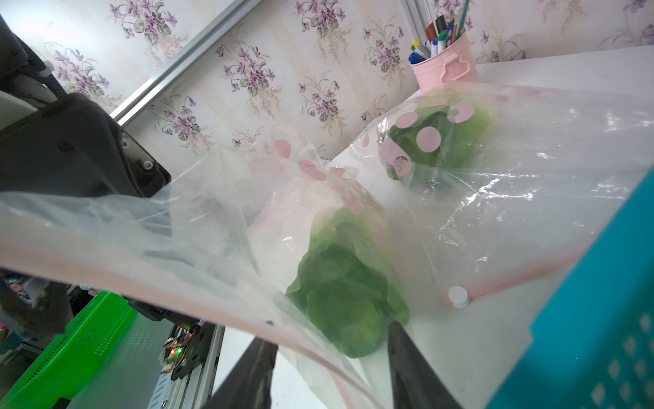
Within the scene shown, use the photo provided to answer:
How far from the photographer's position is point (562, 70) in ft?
1.132

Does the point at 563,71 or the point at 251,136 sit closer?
the point at 563,71

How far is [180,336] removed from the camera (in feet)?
1.435

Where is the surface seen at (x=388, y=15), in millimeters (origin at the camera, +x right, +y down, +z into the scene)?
(156, -463, 608)

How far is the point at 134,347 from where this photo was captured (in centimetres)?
56.6

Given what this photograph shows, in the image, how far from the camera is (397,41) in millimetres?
635

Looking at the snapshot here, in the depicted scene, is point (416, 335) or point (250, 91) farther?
point (250, 91)

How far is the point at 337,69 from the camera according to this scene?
0.633m

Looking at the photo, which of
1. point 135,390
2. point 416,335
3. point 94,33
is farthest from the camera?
point 94,33

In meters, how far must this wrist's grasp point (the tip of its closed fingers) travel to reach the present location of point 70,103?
0.191

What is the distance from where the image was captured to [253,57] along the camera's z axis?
584 mm

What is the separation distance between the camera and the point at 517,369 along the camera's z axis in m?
0.084

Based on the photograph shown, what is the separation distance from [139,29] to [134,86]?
0.116 meters

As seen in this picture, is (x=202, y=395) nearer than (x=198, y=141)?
Yes

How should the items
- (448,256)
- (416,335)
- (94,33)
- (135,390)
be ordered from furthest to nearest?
(94,33) → (135,390) → (448,256) → (416,335)

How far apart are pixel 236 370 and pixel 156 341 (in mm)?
624

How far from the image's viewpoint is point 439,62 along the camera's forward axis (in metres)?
0.365

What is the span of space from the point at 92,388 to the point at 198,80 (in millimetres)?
738

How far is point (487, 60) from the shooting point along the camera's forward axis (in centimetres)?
52.4

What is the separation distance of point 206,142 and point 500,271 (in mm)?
689

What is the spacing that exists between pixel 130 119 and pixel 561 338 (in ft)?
2.475

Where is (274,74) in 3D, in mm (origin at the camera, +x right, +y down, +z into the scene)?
(-146, -318, 608)

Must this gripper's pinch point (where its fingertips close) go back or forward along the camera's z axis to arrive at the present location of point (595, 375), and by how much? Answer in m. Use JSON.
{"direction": "back", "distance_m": 0.018}

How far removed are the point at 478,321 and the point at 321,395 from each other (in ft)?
0.521

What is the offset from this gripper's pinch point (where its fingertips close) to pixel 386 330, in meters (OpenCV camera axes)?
(0.041, 0.037, 0.074)

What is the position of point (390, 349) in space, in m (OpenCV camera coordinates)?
(0.025, 0.056, 0.094)

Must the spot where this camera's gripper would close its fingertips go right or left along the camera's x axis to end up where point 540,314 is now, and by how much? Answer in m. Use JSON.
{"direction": "right", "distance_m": 0.083}
